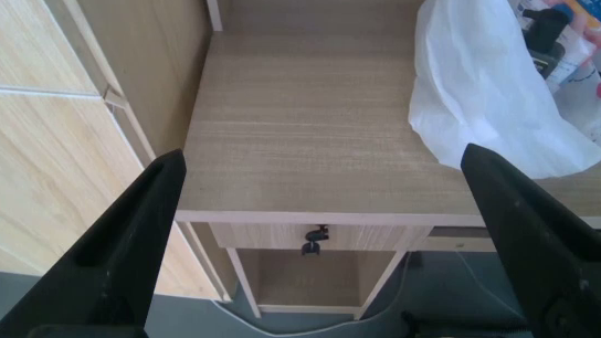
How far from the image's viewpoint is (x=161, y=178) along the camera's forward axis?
11.1 centimetres

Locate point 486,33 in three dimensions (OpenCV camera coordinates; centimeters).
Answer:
(20.1, -14.6, 40.5)

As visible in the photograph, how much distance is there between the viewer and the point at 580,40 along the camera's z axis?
1.425 feet

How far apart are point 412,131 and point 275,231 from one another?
218 millimetres

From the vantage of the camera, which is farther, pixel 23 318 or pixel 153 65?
pixel 153 65

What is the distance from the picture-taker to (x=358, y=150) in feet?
1.503

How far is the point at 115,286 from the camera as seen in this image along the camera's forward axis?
0.080 m

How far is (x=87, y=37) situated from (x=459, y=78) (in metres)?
0.378

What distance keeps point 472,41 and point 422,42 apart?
7.5 centimetres

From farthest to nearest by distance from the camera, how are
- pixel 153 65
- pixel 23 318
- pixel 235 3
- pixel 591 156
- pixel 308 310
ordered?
pixel 308 310, pixel 235 3, pixel 153 65, pixel 591 156, pixel 23 318

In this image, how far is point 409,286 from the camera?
3.544ft

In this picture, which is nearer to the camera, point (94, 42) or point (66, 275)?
point (66, 275)

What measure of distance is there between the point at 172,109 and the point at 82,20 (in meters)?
0.200

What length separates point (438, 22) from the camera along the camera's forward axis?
0.459 meters

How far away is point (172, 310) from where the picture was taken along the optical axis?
1026 millimetres

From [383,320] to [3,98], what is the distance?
985 mm

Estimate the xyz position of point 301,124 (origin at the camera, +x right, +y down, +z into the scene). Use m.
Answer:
(0.001, -0.057, 0.481)

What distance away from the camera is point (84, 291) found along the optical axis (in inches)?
2.92

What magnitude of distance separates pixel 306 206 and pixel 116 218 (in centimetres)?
32.3

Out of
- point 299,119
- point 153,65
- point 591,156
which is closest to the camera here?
point 591,156

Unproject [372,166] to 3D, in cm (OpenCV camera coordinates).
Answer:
(8.7, -0.3, 44.5)

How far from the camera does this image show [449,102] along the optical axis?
1.386 ft
